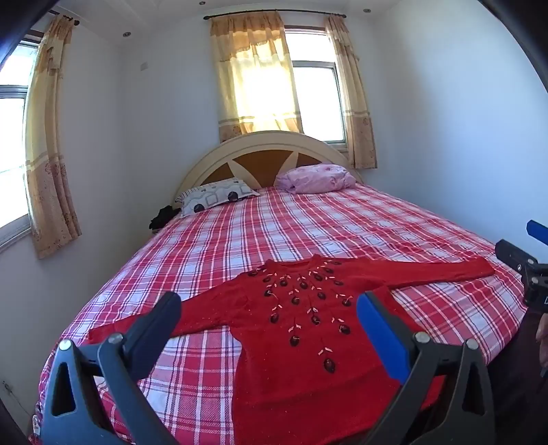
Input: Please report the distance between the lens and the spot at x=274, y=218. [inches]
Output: It's about 42.2 in away.
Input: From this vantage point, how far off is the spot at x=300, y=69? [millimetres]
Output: I'd say 1638 mm.
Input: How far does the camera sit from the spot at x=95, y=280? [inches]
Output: Somewhere near 45.8 in.
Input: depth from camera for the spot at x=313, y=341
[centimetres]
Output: Somewhere near 34.4 cm.
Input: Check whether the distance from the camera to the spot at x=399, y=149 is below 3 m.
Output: yes
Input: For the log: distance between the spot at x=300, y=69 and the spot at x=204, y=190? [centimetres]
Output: Around 159.0 cm.
